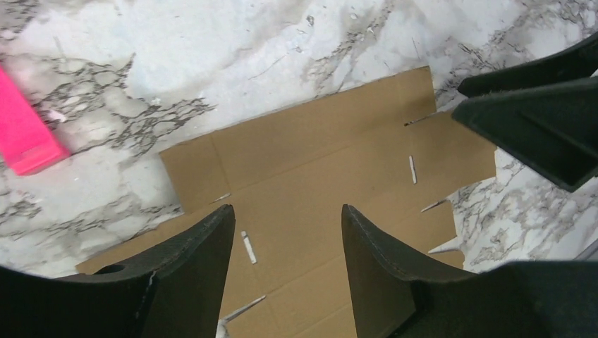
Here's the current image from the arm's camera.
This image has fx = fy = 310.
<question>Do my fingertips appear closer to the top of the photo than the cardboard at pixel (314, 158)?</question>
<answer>no</answer>
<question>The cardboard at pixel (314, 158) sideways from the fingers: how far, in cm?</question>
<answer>1.9 centimetres right</answer>
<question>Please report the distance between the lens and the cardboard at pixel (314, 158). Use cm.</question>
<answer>~25.5 centimetres</answer>
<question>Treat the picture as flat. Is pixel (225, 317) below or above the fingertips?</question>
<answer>below</answer>
